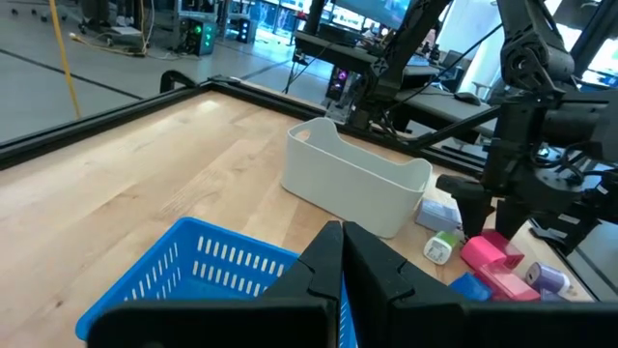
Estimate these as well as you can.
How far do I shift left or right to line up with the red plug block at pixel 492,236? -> Right by 23.9 centimeters
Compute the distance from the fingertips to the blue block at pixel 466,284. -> ~31.2 centimeters
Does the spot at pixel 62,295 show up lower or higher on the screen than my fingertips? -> Lower
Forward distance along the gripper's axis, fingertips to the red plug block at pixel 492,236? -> ~27.8 centimeters
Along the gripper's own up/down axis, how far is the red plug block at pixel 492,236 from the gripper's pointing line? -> Down by 16.7 centimeters
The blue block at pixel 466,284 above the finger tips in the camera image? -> No
